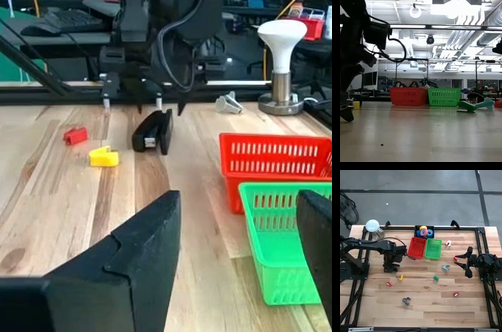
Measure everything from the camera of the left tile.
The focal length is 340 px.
With respect to the fingers, the stapler at (153,129) is located on the left.
Moving straight along its axis, the tool tip reaches the level of the stapler at (153,129) after 41.7 cm.
